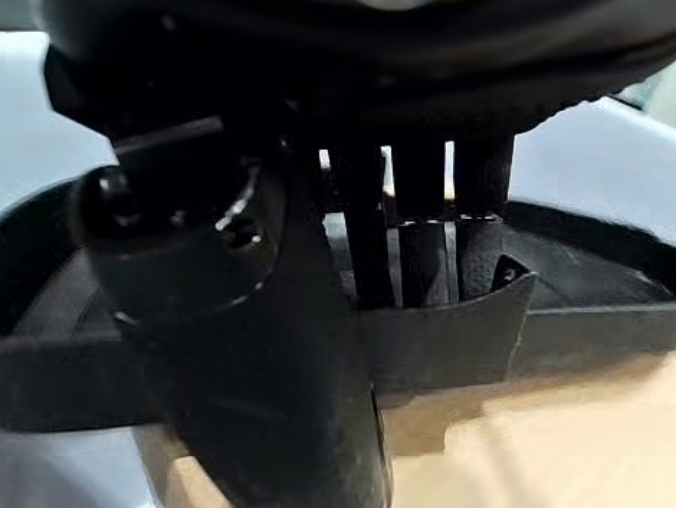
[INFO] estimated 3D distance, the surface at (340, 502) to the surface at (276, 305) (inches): 1.5
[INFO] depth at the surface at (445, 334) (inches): 3.3
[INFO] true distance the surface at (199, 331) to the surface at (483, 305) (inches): 2.2
